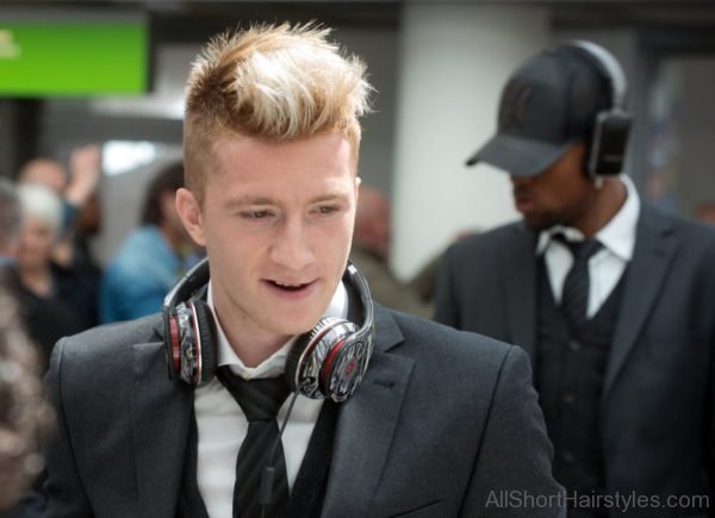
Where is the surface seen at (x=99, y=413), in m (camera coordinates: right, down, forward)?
(-0.51, 0.31, 2.60)

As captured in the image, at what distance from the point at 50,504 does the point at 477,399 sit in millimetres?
872

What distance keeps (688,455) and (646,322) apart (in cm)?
39

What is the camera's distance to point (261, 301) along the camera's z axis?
2441mm

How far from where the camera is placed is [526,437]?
2510 mm

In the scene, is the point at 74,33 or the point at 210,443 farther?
the point at 74,33

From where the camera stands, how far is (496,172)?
7633mm

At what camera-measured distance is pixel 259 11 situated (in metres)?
7.89

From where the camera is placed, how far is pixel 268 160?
2.38 meters

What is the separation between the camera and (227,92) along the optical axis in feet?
8.00

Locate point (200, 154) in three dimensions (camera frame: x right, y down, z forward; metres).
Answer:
(-0.30, -0.20, 2.50)

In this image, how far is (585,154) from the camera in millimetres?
3906

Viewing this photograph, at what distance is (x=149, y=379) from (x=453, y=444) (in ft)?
2.01

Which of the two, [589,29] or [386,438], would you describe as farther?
[589,29]

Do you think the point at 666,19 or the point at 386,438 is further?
the point at 666,19

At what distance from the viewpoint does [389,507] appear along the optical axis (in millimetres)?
2406

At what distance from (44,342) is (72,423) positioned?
79.3 inches

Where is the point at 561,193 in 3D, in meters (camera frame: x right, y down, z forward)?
(0.60, -0.19, 3.89)

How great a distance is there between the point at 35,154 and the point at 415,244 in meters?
2.79

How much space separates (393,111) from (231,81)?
6065 millimetres

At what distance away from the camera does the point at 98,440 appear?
257cm
